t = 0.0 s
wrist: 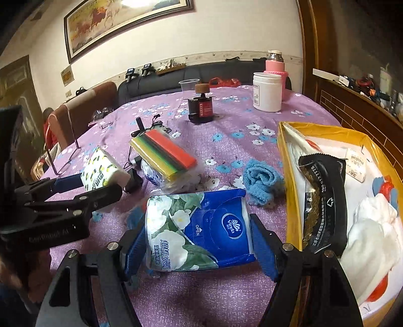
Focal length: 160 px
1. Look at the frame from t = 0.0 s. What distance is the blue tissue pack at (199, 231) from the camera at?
0.096 meters
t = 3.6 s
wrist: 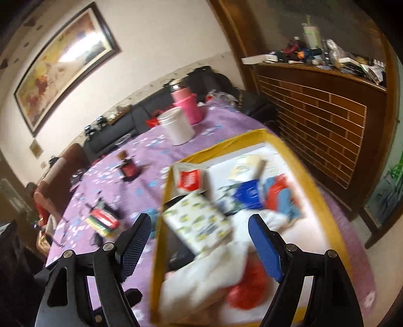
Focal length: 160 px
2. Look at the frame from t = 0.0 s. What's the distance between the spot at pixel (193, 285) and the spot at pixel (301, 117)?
0.434 meters
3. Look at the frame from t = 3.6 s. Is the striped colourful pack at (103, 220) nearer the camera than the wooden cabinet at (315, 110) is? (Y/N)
Y
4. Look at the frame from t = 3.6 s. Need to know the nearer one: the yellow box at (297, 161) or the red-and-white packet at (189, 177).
The yellow box
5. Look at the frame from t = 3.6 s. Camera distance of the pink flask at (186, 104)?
0.524 meters
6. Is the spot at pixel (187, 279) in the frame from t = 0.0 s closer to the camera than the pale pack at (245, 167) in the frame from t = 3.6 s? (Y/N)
Y
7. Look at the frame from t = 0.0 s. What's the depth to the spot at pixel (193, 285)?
0.116 meters
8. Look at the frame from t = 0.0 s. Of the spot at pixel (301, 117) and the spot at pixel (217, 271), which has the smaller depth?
The spot at pixel (217, 271)
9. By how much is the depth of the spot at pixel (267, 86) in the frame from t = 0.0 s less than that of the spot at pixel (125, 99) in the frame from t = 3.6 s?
1.190 meters
